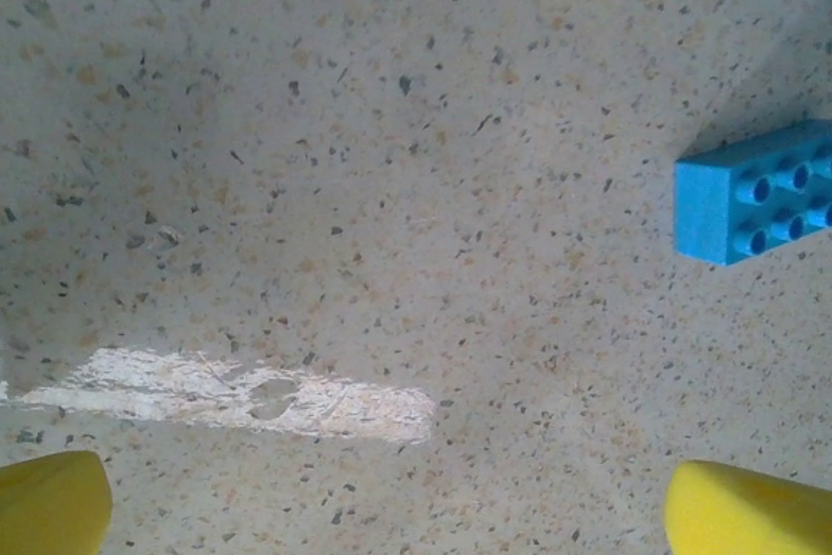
What move in the gripper's own frame would carry the fingertips to the blue lego at (757,194)?
[1] right: 11.0 cm, down: 2.1 cm, forward: 9.3 cm
[2] left: 11.0 cm, down: 2.1 cm, forward: 9.3 cm
[3] right: 11.0 cm, up: 2.1 cm, forward: 9.3 cm
[4] left: 11.0 cm, up: 2.1 cm, forward: 9.3 cm
3
